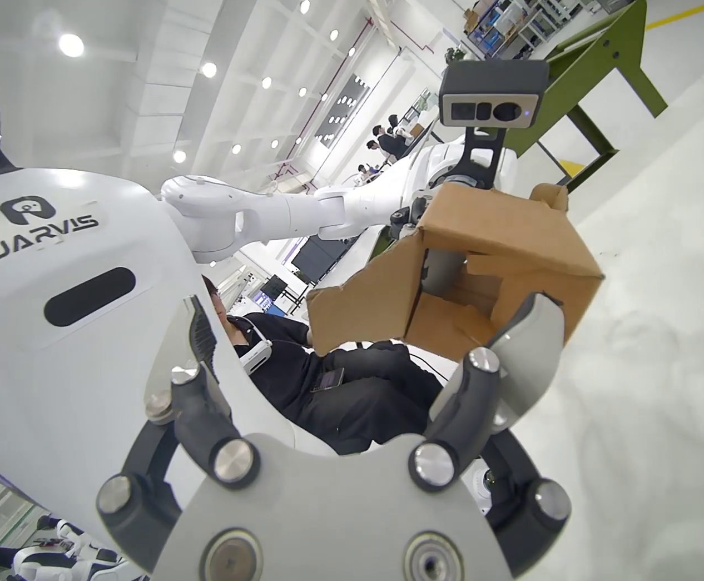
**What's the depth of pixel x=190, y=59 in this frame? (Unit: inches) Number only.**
129.4

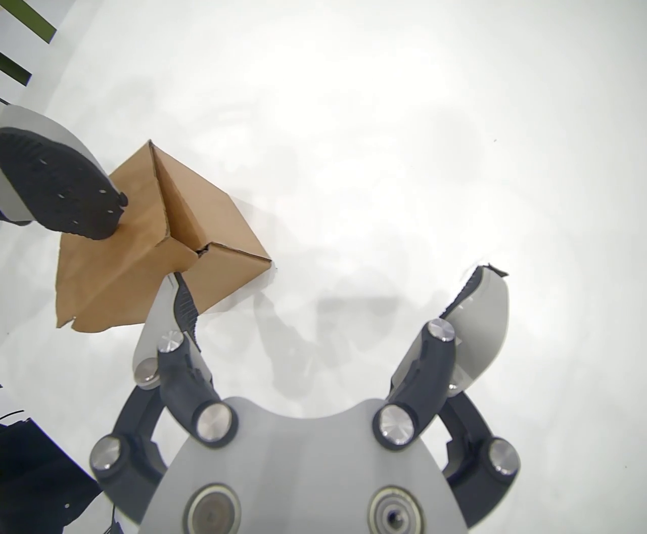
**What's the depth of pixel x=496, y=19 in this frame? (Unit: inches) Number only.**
6.9

